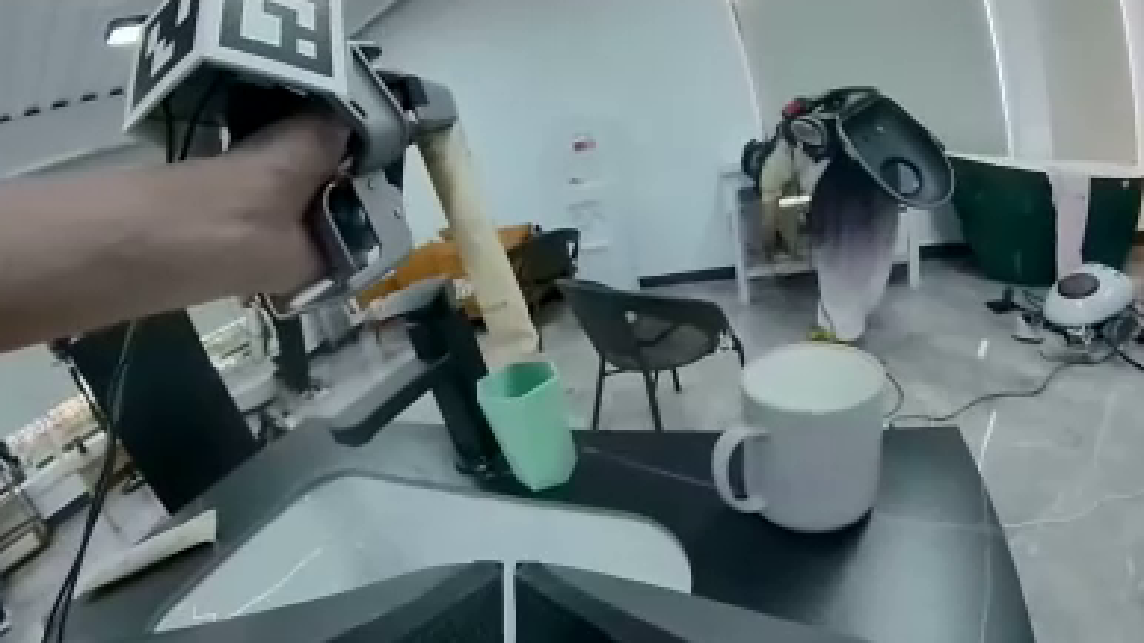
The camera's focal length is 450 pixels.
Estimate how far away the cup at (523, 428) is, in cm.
34.5
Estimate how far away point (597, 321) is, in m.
1.34
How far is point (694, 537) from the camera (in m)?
0.27
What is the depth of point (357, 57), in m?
0.18
